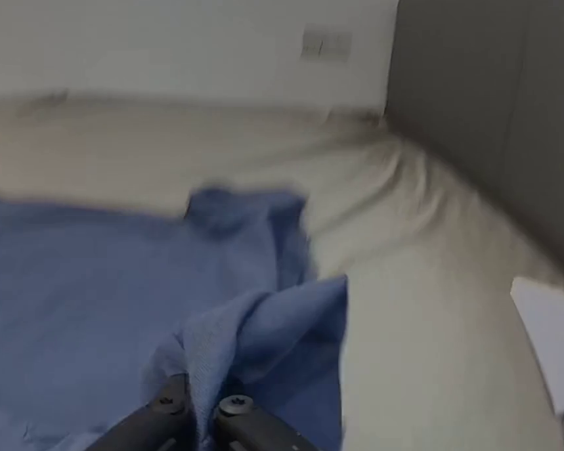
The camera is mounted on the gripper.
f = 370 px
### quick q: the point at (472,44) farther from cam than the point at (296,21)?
No

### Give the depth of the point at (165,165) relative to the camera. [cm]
About 69.9 centimetres

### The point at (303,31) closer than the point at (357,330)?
No

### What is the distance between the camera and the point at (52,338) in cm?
About 26.7 centimetres

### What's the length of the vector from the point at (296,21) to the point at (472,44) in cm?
About 68.4 centimetres

